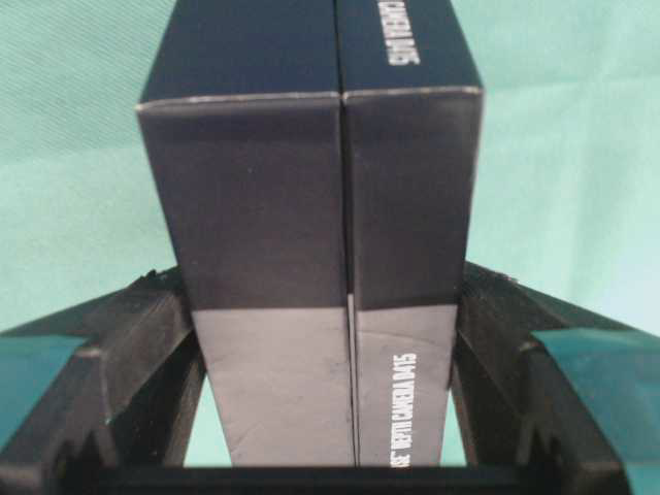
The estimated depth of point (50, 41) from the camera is 7.8in.
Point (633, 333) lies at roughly 4.0in from the camera.
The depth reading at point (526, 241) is 10.5in.
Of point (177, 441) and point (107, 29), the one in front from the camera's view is point (177, 441).
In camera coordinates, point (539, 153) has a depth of 9.6in.
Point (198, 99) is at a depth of 3.7in.
